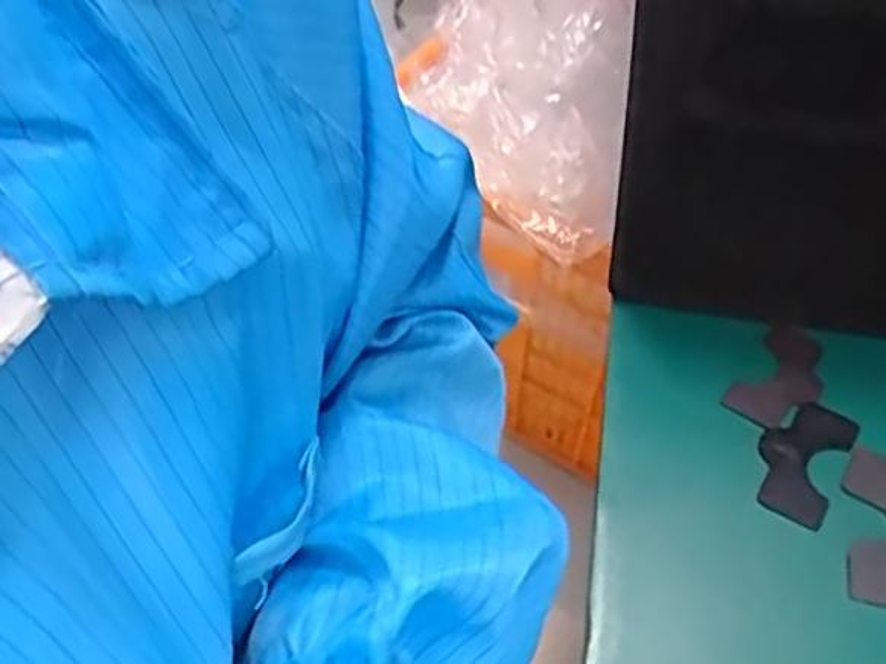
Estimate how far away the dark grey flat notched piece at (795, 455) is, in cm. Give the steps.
Edge pixels: (821, 405), (777, 514)
True size ≈ 4.6 cm
Apparent size = √((821 - 777)² + (514 - 405)²) = 118 px
Focal length ≈ 890 px
Distance = focal length × true size / apparent size = 890 × 4.6 / 118 = 34.7 cm
